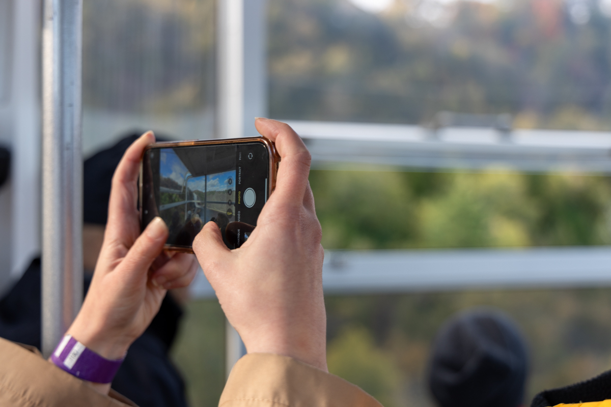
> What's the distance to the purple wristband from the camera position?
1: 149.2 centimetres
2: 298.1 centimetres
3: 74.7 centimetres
3
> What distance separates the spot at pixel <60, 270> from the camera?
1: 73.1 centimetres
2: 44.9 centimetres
1
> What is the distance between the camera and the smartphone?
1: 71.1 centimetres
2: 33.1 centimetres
1
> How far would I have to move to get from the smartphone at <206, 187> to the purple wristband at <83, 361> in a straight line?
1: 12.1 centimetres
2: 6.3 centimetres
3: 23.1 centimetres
3
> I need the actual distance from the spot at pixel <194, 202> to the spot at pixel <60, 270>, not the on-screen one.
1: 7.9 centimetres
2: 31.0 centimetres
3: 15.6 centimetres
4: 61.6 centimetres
3
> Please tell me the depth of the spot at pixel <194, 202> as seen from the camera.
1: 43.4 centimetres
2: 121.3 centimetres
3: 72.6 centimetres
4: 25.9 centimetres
3
